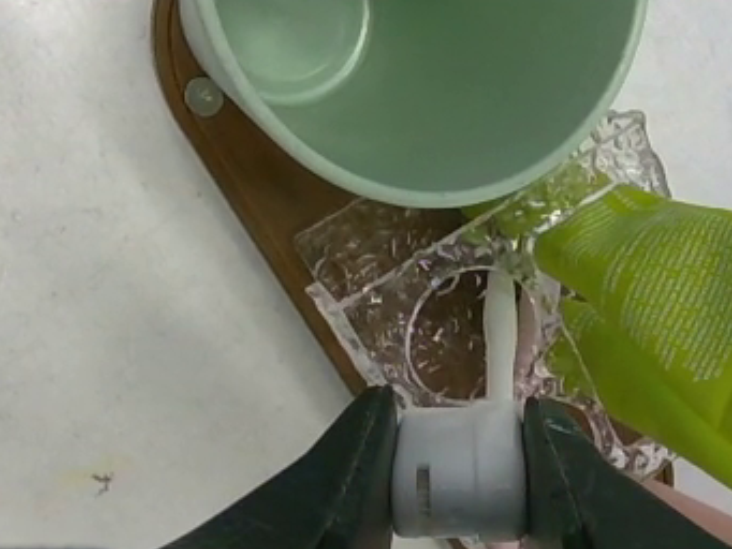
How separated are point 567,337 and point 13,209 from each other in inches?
6.98

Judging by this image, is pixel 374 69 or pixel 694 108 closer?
pixel 374 69

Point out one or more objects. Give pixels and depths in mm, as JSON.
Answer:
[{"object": "tray", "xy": [254, 194], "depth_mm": 277}, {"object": "toothbrush", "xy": [499, 337], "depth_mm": 199}]

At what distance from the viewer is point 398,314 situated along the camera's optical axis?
21.3cm

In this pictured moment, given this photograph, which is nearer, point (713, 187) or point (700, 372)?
point (700, 372)

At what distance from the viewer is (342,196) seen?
0.934ft

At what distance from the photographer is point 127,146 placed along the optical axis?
0.942 ft

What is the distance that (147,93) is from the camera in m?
0.285

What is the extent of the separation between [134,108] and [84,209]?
36 millimetres

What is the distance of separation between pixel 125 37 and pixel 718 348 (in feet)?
0.675

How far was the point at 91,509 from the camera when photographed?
308 millimetres

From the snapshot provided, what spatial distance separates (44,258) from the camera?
28.6 centimetres

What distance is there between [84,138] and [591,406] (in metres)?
0.179

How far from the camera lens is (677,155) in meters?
0.353

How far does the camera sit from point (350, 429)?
122 mm

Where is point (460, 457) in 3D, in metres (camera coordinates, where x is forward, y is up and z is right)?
(0.130, -0.029, 0.015)

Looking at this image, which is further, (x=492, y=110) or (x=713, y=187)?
(x=713, y=187)

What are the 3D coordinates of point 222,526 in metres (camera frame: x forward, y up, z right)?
(0.089, -0.026, -0.015)
